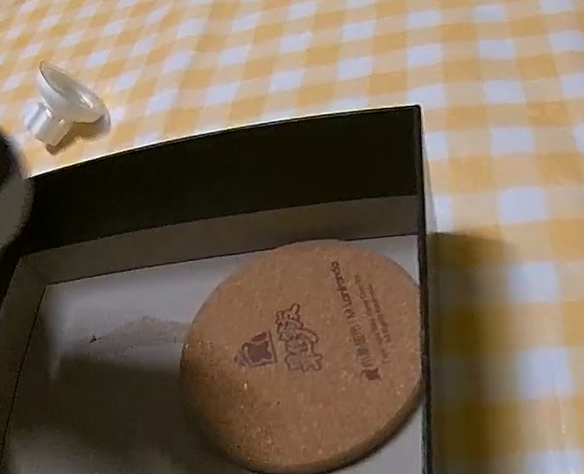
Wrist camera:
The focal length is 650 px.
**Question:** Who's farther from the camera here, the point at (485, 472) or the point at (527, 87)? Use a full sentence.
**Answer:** Between the point at (485, 472) and the point at (527, 87), the greater distance from the camera belongs to the point at (527, 87).

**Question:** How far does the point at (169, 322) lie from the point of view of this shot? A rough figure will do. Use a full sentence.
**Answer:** The camera is separated from the point at (169, 322) by 272 mm.

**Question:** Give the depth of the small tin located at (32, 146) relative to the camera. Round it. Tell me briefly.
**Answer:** I don't see a small tin.

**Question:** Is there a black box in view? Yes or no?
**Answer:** Yes.

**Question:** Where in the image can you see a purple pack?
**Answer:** I can't tell, because I don't see any purple pack.

